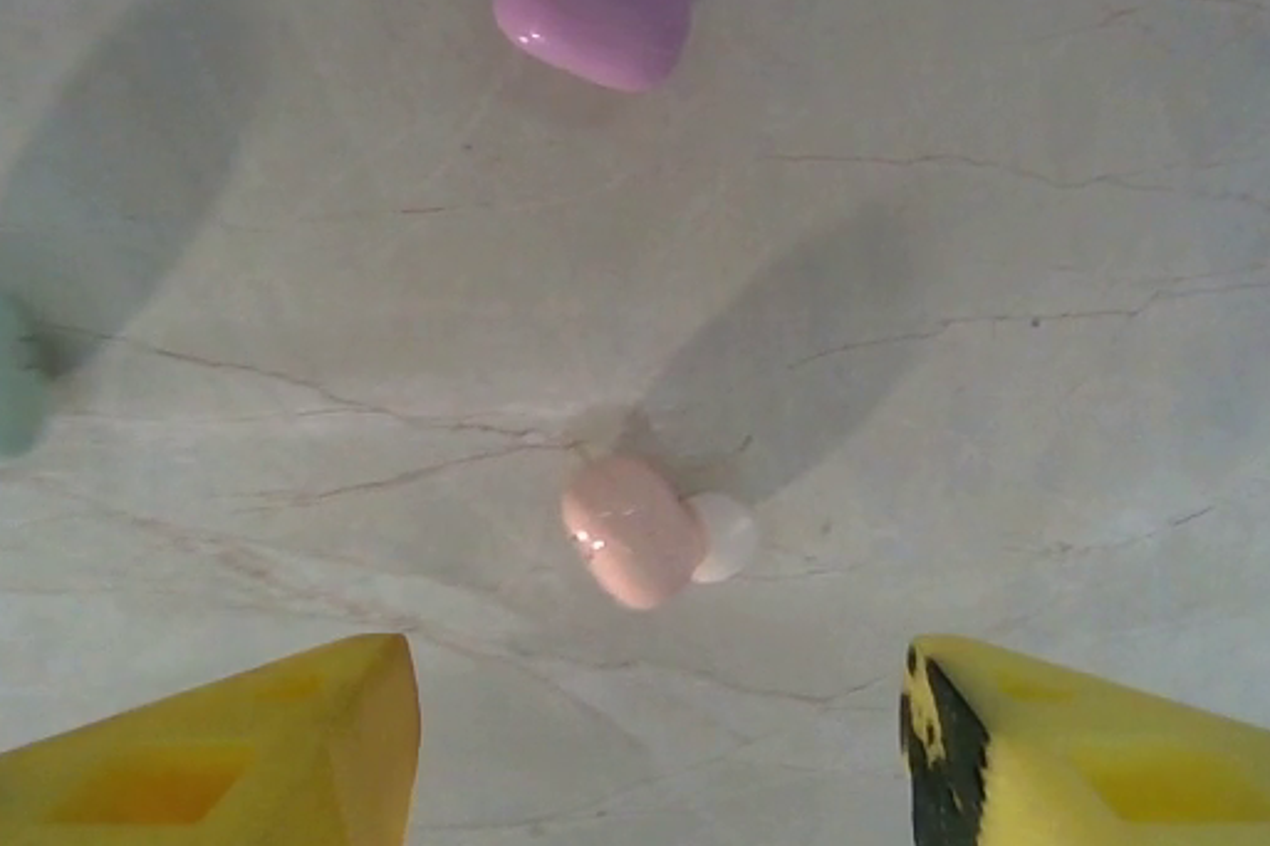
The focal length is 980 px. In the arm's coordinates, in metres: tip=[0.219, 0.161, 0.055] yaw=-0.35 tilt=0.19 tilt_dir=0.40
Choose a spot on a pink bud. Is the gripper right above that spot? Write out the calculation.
Pink bud: pixel (649, 535)
Spot straight below the gripper: (614, 477)
Gap right in the image: about 0.005 m
Gap up in the image: about -0.008 m
Image right, in the arm's axes = (cos(yaw), sin(yaw)) = (cos(-0.35), sin(-0.35)) = (0.939, -0.343)
Image up, in the arm's axes = (-sin(yaw), cos(yaw)) = (0.343, 0.939)
Move = gap right * image right + gap up * image up = 0.005 * (0.939, -0.343) + (-0.008) * (0.343, 0.939) = (0.002, -0.009) m
Target = tip + move = (0.219, 0.161) + (0.002, -0.009) = (0.221, 0.152) m
Length of the move = sqrt(0.002^2 + (-0.009)^2) = 0.009 m
Lined up (within 0.02 m)? 0.009 < 0.02, so yes
